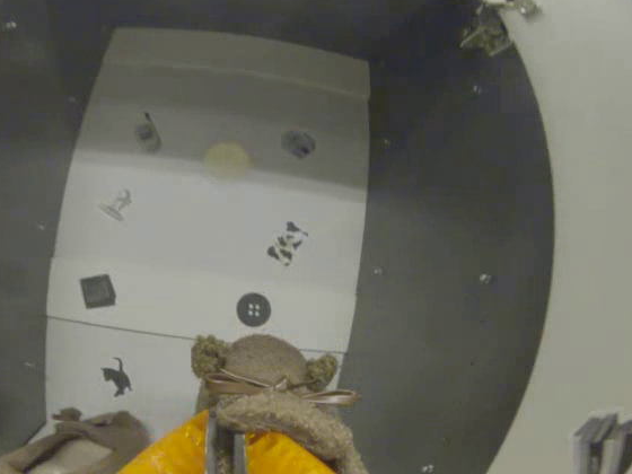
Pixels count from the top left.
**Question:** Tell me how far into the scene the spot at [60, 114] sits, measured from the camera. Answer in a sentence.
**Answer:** Measured from the camera, the spot at [60, 114] is 291 mm away.

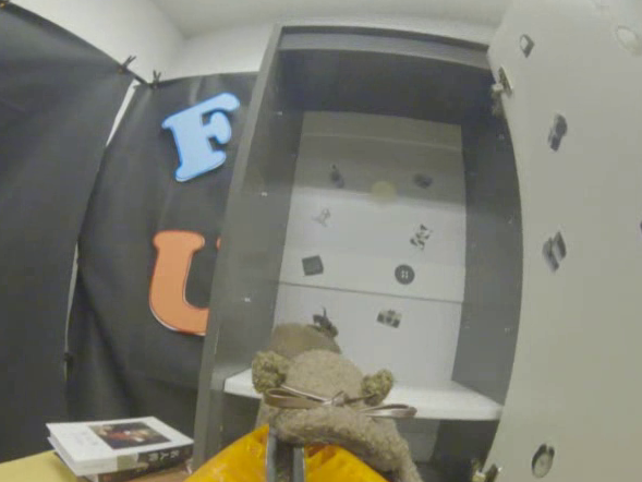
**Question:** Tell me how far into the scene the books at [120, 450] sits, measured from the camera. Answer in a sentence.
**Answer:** Measured from the camera, the books at [120, 450] is 422 mm away.

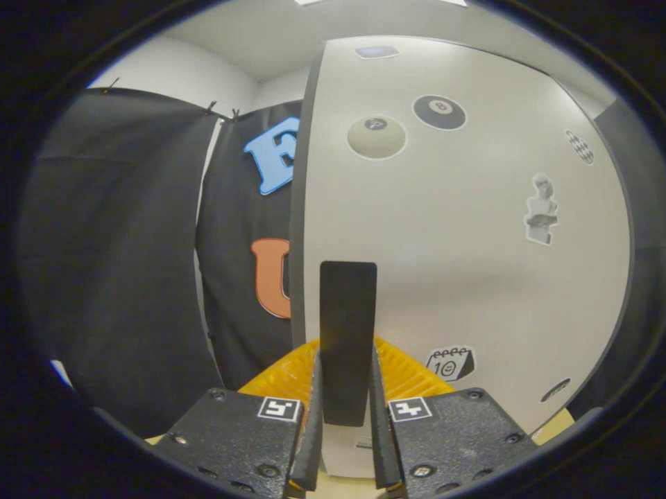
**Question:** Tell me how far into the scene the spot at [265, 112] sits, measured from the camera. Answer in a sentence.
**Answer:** Measured from the camera, the spot at [265, 112] is 874 mm away.

